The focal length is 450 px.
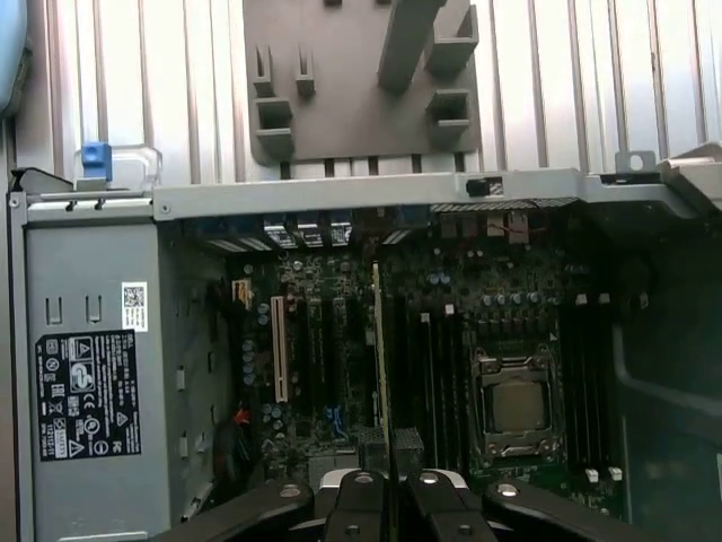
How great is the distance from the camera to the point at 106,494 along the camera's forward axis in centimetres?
22.6

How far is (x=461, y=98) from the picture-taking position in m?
0.373

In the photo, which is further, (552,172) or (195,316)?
(195,316)

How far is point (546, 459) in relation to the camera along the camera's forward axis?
0.384 m

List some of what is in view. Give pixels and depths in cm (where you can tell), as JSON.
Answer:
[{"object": "CPU socket", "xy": [513, 408], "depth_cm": 37.8}, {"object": "ram", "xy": [378, 340]}]

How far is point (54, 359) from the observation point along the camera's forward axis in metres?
0.226

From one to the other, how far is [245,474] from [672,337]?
0.330 meters

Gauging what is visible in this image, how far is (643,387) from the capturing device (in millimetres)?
358

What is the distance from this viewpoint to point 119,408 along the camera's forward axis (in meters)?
0.228

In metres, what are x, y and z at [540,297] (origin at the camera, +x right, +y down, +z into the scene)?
(0.159, 0.017, 0.389)

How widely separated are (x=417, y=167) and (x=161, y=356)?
0.898 feet

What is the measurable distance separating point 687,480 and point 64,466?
398 millimetres

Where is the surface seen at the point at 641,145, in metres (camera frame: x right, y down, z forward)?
(0.267, -0.125, 0.418)

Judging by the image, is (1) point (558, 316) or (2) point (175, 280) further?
(1) point (558, 316)

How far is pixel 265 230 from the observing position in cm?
27.3

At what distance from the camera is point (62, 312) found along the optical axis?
22.7 centimetres

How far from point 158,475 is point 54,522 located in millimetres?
55

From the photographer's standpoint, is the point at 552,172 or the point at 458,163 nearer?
the point at 552,172
